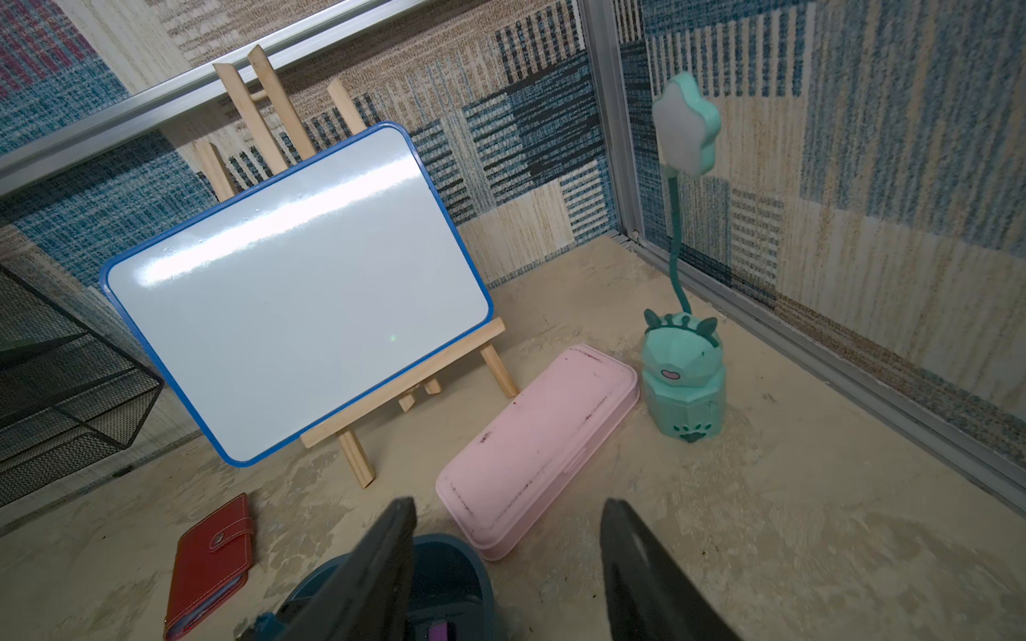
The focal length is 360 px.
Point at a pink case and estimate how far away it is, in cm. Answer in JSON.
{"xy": [504, 479], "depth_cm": 30.6}
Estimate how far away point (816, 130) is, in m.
0.30
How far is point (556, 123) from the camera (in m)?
0.56
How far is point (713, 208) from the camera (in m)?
0.46
